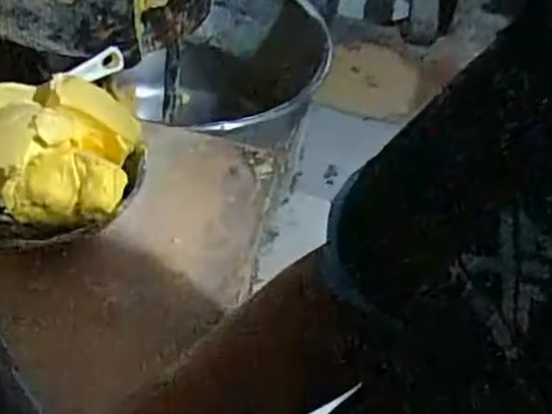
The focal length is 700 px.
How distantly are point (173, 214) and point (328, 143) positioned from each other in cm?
129.8

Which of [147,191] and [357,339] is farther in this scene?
[147,191]

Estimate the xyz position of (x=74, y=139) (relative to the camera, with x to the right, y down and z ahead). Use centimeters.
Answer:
(-23.0, -7.7, 78.2)

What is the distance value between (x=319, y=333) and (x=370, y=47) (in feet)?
6.99

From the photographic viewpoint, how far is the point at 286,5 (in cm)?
150.7

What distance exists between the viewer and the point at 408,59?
2597 mm

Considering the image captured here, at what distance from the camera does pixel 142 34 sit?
1.05m

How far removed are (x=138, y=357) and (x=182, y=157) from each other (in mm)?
257

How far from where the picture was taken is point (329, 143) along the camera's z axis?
6.750 ft

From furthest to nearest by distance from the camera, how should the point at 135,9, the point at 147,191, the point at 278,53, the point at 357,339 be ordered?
the point at 278,53 → the point at 135,9 → the point at 147,191 → the point at 357,339

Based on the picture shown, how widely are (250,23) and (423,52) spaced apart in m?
1.30

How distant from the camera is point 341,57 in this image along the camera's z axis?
7.886ft

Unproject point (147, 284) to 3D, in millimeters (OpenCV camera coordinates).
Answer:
(-134, 81, 726)

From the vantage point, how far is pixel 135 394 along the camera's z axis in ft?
2.33

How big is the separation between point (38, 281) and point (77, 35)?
515 mm

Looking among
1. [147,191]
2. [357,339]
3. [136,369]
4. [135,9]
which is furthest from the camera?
[135,9]

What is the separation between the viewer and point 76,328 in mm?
689

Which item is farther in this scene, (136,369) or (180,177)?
(180,177)

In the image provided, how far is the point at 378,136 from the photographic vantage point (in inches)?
85.41

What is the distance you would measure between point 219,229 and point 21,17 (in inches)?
19.44

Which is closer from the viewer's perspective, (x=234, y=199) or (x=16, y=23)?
(x=234, y=199)

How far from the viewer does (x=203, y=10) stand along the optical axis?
1149mm

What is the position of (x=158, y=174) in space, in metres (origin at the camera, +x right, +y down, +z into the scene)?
(-0.137, -0.038, 0.806)
